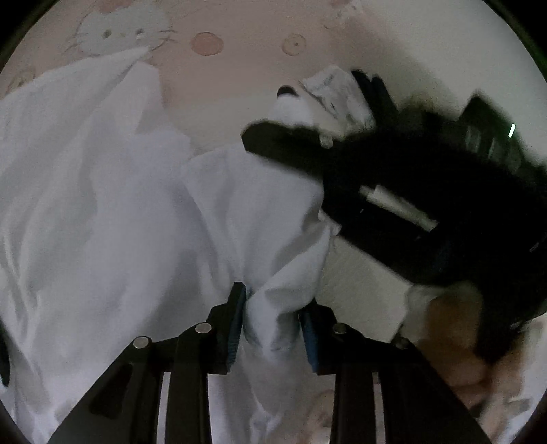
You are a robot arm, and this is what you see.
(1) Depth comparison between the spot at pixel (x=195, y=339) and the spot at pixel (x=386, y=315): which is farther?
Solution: the spot at pixel (x=386, y=315)
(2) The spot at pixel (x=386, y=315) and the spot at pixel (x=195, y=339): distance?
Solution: 25.5 centimetres
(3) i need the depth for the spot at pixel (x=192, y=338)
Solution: 7.1 centimetres
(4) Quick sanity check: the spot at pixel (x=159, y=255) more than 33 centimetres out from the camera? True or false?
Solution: false
